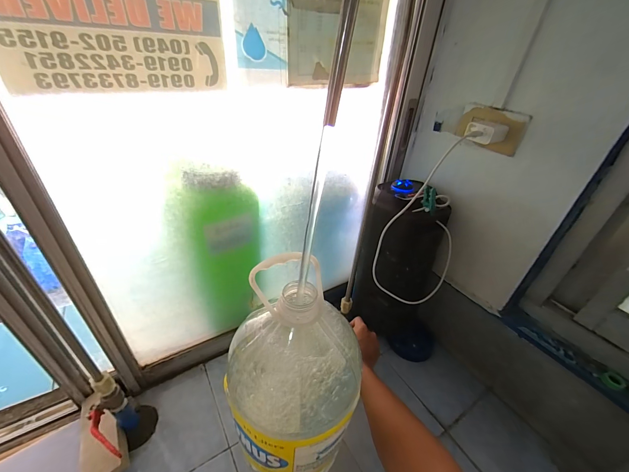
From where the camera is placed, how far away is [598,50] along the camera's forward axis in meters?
0.379

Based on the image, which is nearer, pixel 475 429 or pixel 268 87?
pixel 268 87

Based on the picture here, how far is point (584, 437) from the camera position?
20.47 inches

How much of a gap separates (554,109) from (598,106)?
5.2 centimetres

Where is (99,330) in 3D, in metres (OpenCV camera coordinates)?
(-0.373, 0.164, 0.483)

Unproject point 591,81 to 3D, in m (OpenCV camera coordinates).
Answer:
(0.392, -0.218, 0.394)

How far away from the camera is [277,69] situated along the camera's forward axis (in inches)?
18.38

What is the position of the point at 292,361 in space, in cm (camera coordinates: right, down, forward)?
(-2.5, 14.4, 32.1)

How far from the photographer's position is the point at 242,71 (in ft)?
1.455

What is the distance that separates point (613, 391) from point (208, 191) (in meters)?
0.781

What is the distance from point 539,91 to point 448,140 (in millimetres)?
170

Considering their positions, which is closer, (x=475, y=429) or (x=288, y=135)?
(x=288, y=135)

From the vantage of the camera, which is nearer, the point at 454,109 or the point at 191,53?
the point at 191,53

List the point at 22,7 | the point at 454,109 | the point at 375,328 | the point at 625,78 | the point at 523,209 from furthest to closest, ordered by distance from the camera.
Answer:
the point at 375,328 → the point at 454,109 → the point at 523,209 → the point at 625,78 → the point at 22,7

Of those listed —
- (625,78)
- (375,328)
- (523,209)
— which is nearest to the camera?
(625,78)

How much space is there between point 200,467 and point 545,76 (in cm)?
89.0

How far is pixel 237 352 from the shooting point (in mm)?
358

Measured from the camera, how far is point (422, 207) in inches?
22.15

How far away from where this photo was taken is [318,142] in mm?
538

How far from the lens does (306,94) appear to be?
0.504 m

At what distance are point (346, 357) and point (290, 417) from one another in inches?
3.69

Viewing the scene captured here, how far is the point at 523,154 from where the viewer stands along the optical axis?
1.613 feet

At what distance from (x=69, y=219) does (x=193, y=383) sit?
0.434 meters
